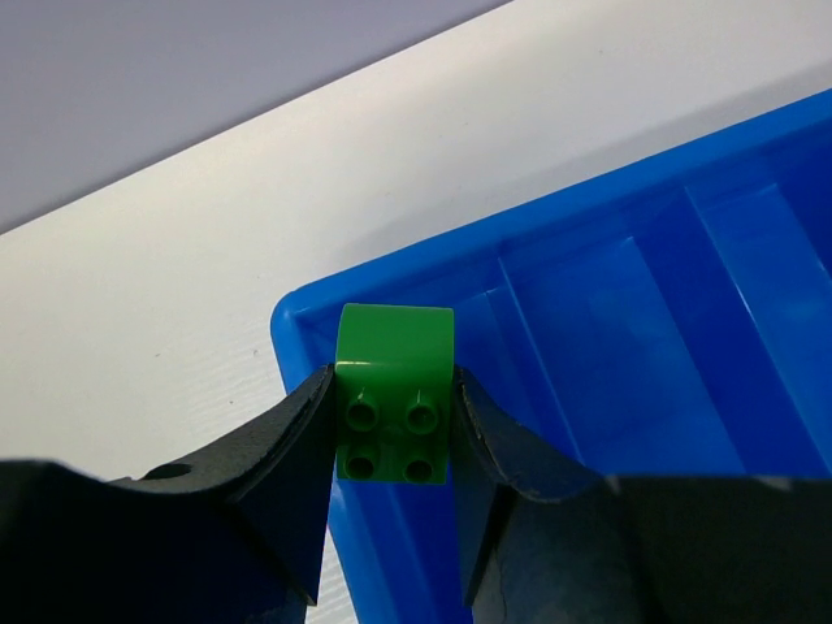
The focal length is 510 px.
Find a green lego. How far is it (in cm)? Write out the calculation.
Pixel: (394, 360)
Edge pixels: (388, 481), (397, 307)
Apparent size = sqrt((397 - 388)**2 + (481 - 307)**2) = 174 px
Actual size ~ 4.9 cm
Distance = focal length * actual size / apparent size = 510 * 4.9 / 174 = 14.4 cm
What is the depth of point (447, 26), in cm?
30.2
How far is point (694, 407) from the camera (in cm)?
24.5
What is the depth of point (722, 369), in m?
0.226
